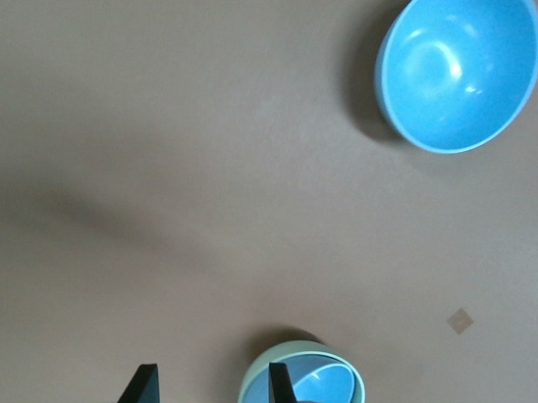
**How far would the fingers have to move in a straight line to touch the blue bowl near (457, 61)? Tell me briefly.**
roughly 34.8 centimeters

